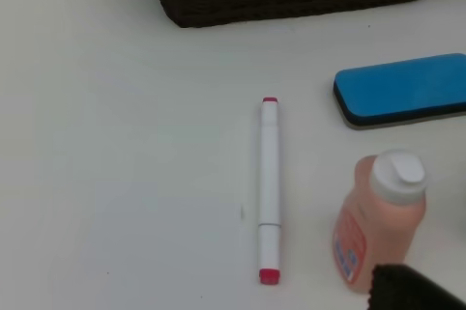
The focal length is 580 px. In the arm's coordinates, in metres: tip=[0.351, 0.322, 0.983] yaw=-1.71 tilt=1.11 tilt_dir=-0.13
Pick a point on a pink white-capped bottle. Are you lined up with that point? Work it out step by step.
Pink white-capped bottle: at (380, 219)
Going straight down, the gripper lands: below the image
Gap right in the image ≈ 0.107 m
Gap up in the image ≈ 0.111 m
Image right, in the arm's axes = (cos(yaw), sin(yaw)) = (cos(-1.71), sin(-1.71)) = (-0.139, -0.990)
Image up, in the arm's axes = (-sin(yaw), cos(yaw)) = (0.990, -0.139)
Move = gap right * image right + gap up * image up = 0.107 * (-0.139, -0.990) + 0.111 * (0.990, -0.139) = (0.095, -0.121) m
New position = tip + move = (0.351, 0.322) + (0.095, -0.121) = (0.446, 0.201) m
Distance to move = sqrt(0.095^2 + (-0.121)^2) = 0.154 m
Lined up (within 0.02 m)? 0.154 >= 0.02, so no
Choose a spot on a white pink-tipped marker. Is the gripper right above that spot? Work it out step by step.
White pink-tipped marker: at (270, 188)
Going straight down, the gripper lands: below the image
Gap right in the image ≈ 0.067 m
Gap up in the image ≈ 0.184 m
Image right, in the arm's axes = (cos(yaw), sin(yaw)) = (cos(-1.71), sin(-1.71)) = (-0.139, -0.990)
Image up, in the arm's axes = (-sin(yaw), cos(yaw)) = (0.990, -0.139)
Move = gap right * image right + gap up * image up = 0.067 * (-0.139, -0.990) + 0.184 * (0.990, -0.139) = (0.173, -0.092) m
New position = tip + move = (0.351, 0.322) + (0.173, -0.092) = (0.524, 0.230) m
Distance to move = sqrt(0.173^2 + (-0.092)^2) = 0.196 m
Lined up (within 0.02 m)? 0.196 >= 0.02, so no
